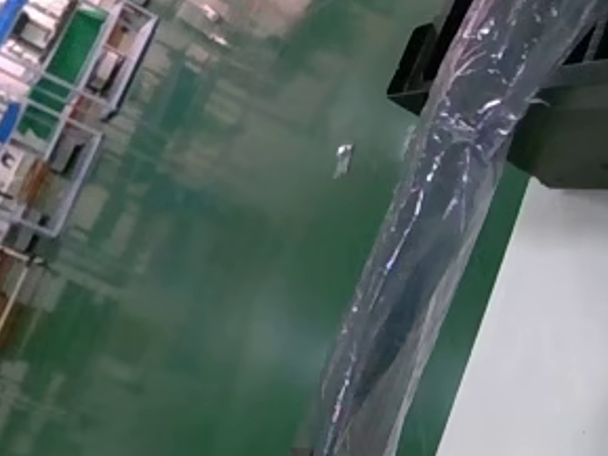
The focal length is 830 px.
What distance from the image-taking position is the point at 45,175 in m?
6.465

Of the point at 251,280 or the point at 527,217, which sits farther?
the point at 251,280

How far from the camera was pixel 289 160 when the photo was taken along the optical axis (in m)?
3.345

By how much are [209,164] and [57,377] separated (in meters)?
1.620

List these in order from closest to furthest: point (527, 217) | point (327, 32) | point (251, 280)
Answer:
1. point (527, 217)
2. point (251, 280)
3. point (327, 32)

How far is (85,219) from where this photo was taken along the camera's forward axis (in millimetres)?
6008

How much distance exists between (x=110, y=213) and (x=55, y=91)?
4.439 feet

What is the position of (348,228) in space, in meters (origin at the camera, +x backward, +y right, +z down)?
(-2.695, 0.142, -0.003)

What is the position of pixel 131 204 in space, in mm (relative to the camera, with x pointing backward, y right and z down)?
(-5111, -1072, -148)

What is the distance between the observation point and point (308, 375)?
2.492 m

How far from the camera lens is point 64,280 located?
5727mm

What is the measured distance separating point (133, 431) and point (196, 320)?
1.752 feet

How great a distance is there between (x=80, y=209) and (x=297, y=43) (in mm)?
3011

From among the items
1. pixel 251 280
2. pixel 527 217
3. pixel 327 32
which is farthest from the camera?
pixel 327 32

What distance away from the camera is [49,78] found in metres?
6.200

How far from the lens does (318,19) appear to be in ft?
12.356

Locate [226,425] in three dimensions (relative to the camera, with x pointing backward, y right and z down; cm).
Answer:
(-279.3, -26.1, 65.5)

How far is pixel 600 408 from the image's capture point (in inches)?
20.96

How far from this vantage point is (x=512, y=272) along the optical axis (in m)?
0.653

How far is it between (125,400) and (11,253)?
2.819 meters

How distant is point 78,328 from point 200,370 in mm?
1971

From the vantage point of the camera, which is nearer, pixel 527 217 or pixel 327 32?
pixel 527 217
